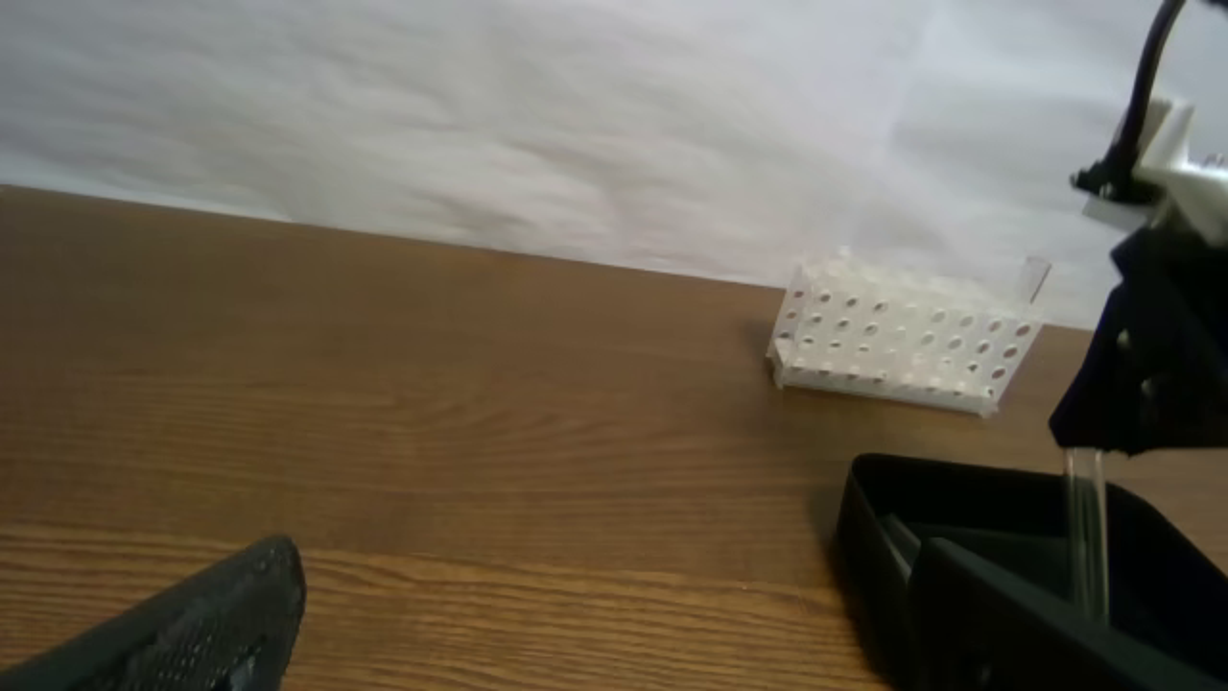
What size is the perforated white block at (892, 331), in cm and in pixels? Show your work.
Actual span: about 19.3 cm
Edges: (779, 316), (1028, 350)
Span in the image = sqrt((1028 - 779)^2 + (350 - 316)^2) = 251 px
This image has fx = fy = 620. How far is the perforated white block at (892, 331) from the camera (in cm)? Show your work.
Depth = focal length * actual span / span in the image = 620 * 19.3 / 251 = 47.7 cm
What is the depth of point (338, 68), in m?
0.538
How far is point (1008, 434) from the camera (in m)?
0.479
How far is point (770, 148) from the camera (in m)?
0.579
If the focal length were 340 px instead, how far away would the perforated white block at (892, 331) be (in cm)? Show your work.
Depth = focal length * actual span / span in the image = 340 * 19.3 / 251 = 26.1 cm
